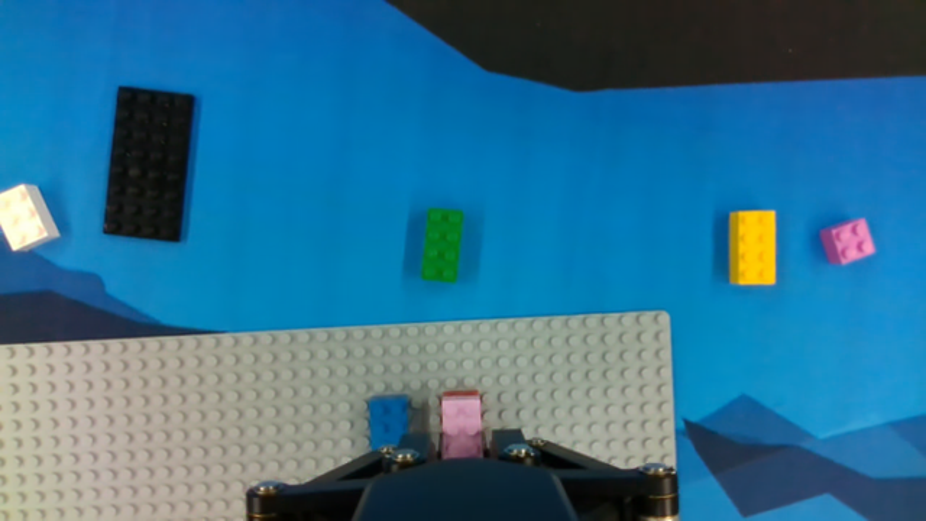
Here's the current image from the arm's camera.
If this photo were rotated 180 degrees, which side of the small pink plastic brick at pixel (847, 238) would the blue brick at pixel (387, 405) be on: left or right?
Right.
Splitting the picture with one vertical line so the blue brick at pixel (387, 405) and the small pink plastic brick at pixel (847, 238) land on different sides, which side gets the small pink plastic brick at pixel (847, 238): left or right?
Right.
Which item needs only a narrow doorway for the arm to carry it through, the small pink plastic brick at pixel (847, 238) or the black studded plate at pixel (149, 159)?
The small pink plastic brick.
